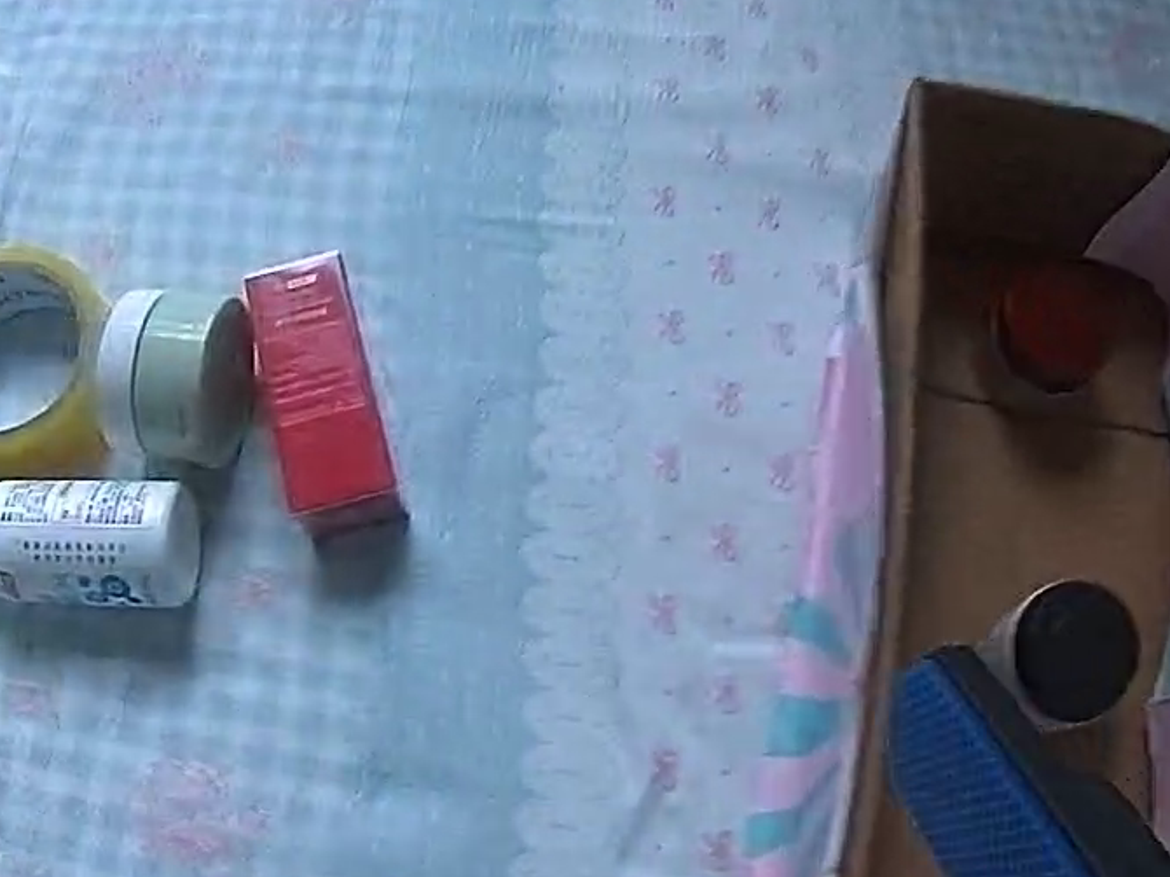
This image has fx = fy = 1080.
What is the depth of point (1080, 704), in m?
0.320
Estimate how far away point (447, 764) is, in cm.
38.0
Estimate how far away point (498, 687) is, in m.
0.391
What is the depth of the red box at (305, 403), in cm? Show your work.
Actual size ~ 4.4 cm
Edges: (262, 414), (374, 386)
Size in the image = sqrt((374 - 262)**2 + (414 - 386)**2) = 115 px
Depth = focal length * actual size / size in the image = 1080 * 4.4 / 115 = 41.3 cm
